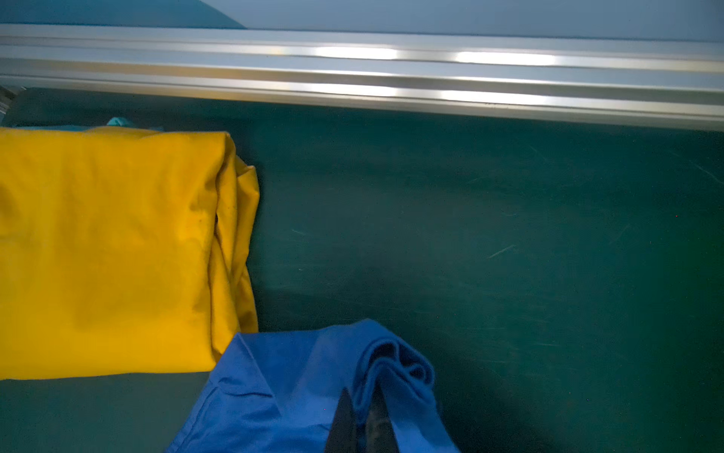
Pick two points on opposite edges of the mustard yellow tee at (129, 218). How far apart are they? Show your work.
Physical size ≈ 18.6 cm
Opposite edges: (129, 129), (129, 372)
Size in pixels = 372 - 129 = 243 px
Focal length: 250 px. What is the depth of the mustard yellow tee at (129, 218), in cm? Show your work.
Distance = focal length · physical size / size in pixels = 250 · 18.6 / 243 = 19.1 cm
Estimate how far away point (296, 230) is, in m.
0.237
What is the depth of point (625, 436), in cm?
18.3
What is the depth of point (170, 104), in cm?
27.8
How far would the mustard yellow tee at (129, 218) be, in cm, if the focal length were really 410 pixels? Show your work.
Distance = focal length · physical size / size in pixels = 410 · 18.6 / 243 = 31.4 cm
